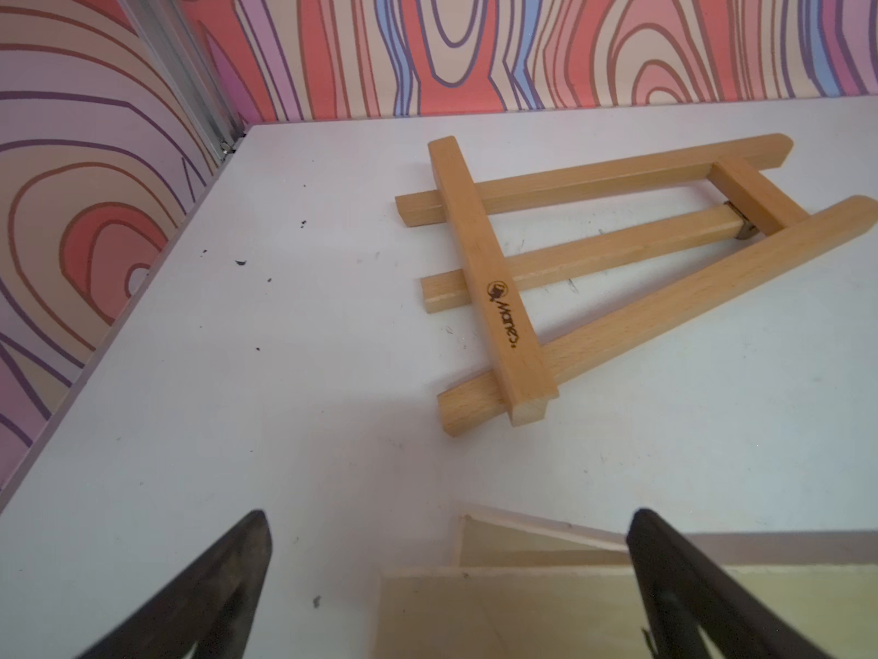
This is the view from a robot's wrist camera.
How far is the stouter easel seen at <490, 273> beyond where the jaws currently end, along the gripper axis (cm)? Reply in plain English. Projected onto the approach axis, the distance from the fingertips to the stouter easel seen at <490, 273> comes to 11.9 cm.
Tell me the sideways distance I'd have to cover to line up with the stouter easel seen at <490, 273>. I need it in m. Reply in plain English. Relative to the jaws, the side-to-side position of the stouter easel seen at <490, 273> is 0.021 m right.
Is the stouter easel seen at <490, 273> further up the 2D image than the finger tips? Yes.
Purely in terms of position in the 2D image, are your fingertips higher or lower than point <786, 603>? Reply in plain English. In the 2D image, the fingertips appear higher than point <786, 603>.
